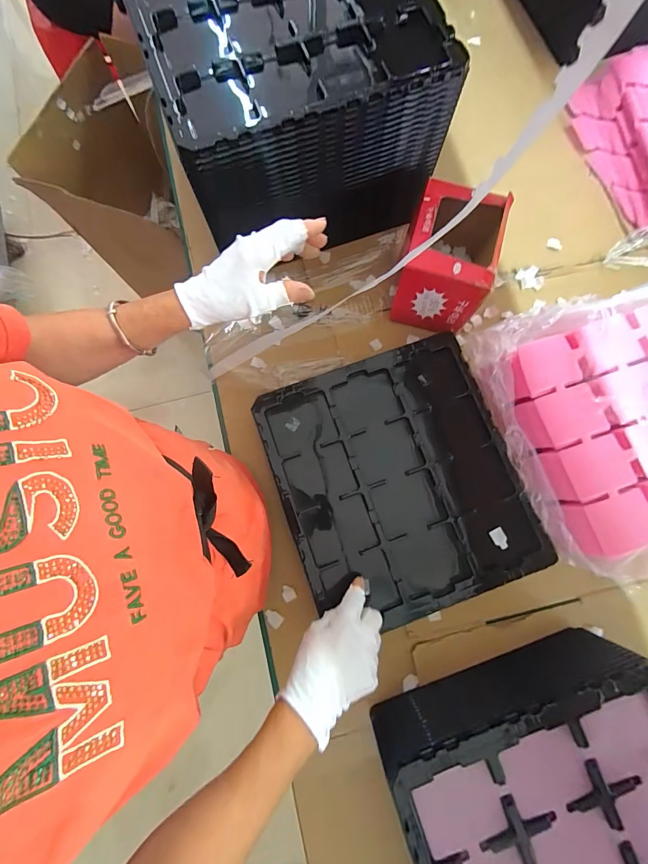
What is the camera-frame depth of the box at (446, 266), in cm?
53.6
